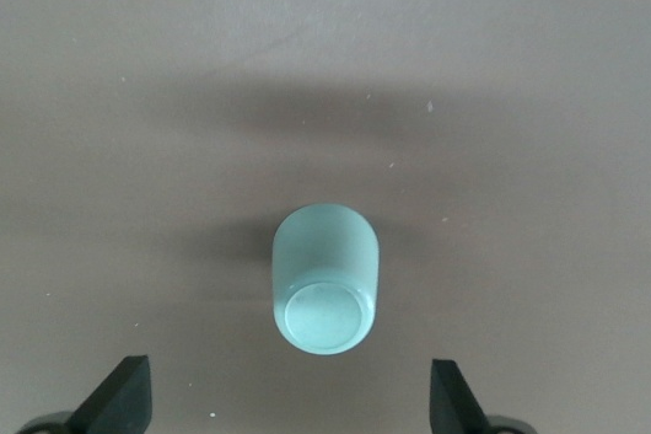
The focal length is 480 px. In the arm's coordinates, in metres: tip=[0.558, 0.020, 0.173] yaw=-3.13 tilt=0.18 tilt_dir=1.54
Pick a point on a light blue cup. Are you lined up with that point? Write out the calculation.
Light blue cup: pixel (326, 245)
Where the gripper would land: (309, 225)
Error right in the image: about 0.011 m
Error up in the image: about -0.004 m
Image right, in the arm's axes = (cos(yaw), sin(yaw)) = (cos(-3.13), sin(-3.13)) = (-1.000, -0.012)
Image up, in the arm's axes = (-sin(yaw), cos(yaw)) = (0.012, -1.000)
Move = error right * image right + error up * image up = 0.011 * (-1.000, -0.012) + (-0.004) * (0.012, -1.000) = (-0.011, 0.004) m
Target = tip + move = (0.558, 0.020) + (-0.011, 0.004) = (0.547, 0.024) m
Distance to move = sqrt((-0.011)^2 + 0.004^2) = 0.012 m
Lined up (within 0.02 m)? 0.012 < 0.02, so yes
